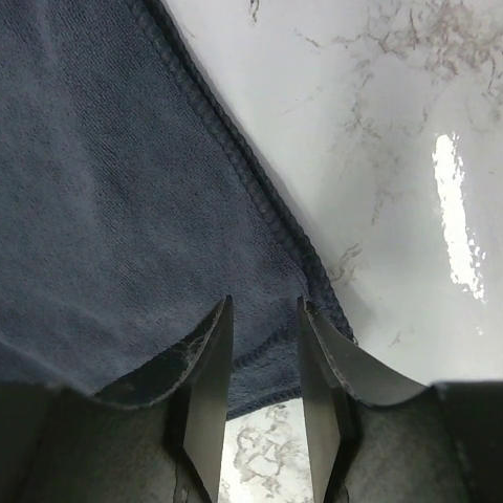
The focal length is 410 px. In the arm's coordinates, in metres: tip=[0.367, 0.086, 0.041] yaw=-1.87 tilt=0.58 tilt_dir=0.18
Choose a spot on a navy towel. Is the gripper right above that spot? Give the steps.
Navy towel: at (106, 204)
Going straight down, the gripper lands at: (280, 282)
Gap right in the picture: about -0.074 m
Gap up in the picture: about 0.030 m
Picture right, in the arm's axes = (cos(yaw), sin(yaw)) = (cos(-1.87), sin(-1.87)) = (-0.295, -0.956)
Picture up, in the arm's axes = (-sin(yaw), cos(yaw)) = (0.956, -0.295)
Move = gap right * picture right + gap up * picture up = -0.074 * (-0.295, -0.956) + 0.030 * (0.956, -0.295) = (0.051, 0.062) m
New position = tip + move = (0.367, 0.086) + (0.051, 0.062) = (0.418, 0.148) m
Distance to move = sqrt(0.051^2 + 0.062^2) = 0.080 m
Lined up (within 0.02 m)? 0.080 >= 0.02, so no
